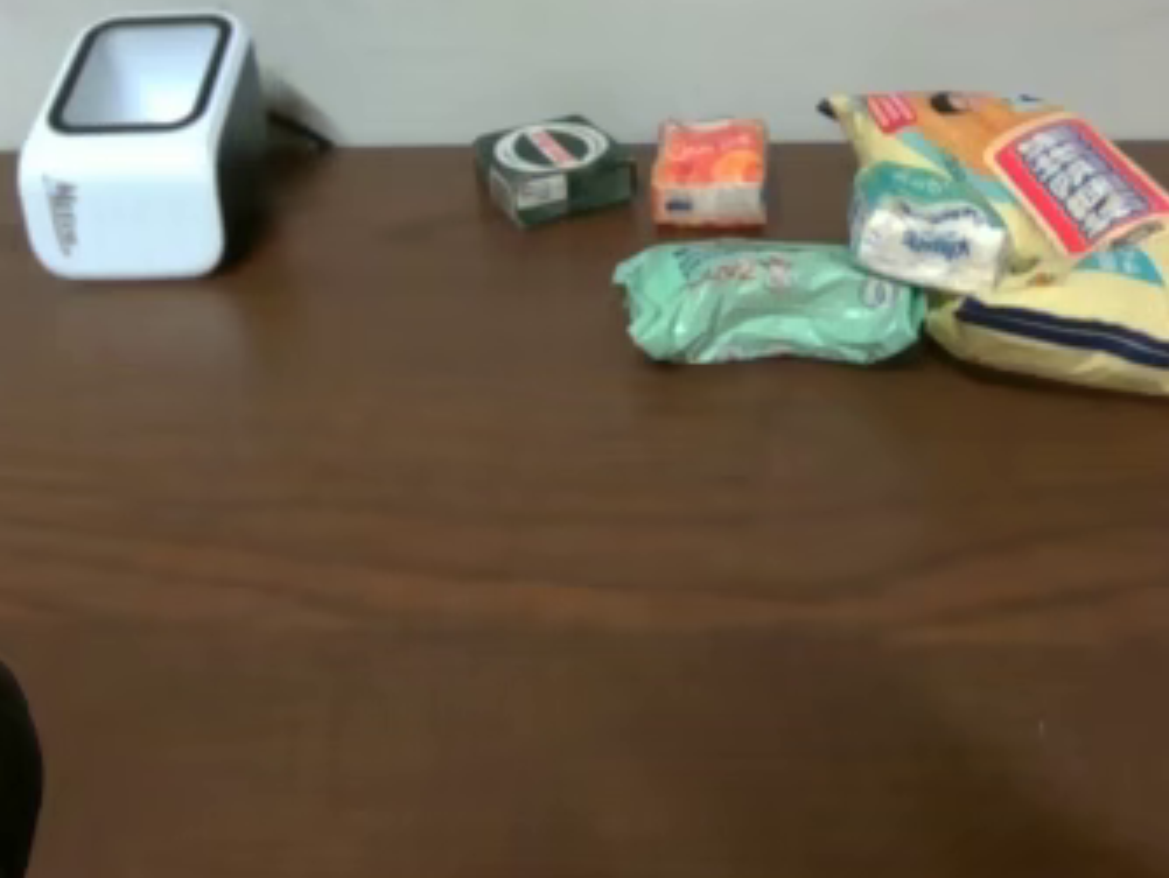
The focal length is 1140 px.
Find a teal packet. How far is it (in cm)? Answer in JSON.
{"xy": [771, 302], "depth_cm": 41.2}
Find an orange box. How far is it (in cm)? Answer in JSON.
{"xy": [715, 166], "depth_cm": 50.3}
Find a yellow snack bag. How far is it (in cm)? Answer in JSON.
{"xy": [1079, 236], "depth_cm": 41.1}
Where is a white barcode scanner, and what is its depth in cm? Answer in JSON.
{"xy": [134, 138], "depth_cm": 47.6}
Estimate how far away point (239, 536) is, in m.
0.358
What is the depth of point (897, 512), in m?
0.355
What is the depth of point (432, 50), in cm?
58.8
